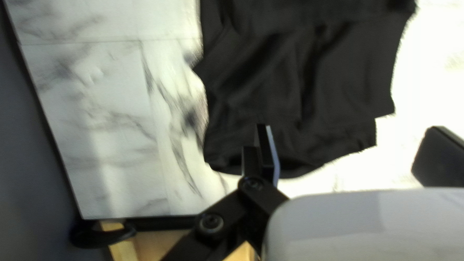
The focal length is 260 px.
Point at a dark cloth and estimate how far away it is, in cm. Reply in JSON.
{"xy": [293, 70], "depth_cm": 34.1}
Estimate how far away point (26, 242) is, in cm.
37.1
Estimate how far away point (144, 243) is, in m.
0.518
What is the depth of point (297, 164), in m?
0.408
